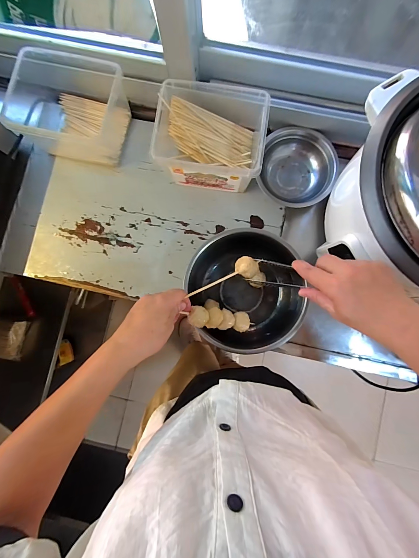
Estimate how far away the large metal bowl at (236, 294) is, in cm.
52.4
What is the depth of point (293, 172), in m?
0.525
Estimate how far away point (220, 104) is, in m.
0.470
